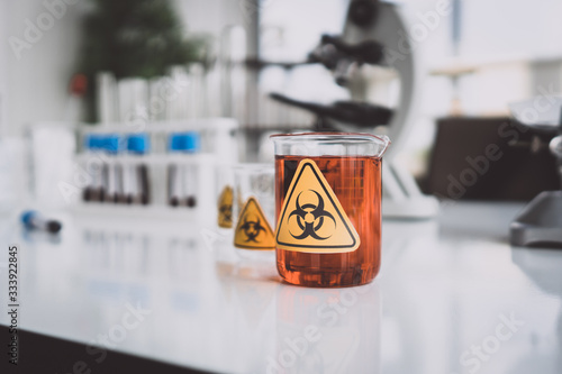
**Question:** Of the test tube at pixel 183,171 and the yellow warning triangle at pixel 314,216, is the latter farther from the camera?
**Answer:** no

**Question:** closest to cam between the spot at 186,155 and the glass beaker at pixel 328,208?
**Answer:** the glass beaker at pixel 328,208

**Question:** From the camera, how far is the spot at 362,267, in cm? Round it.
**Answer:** 43 cm

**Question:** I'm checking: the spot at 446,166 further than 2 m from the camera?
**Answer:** no

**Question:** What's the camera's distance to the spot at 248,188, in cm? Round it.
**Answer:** 53 cm

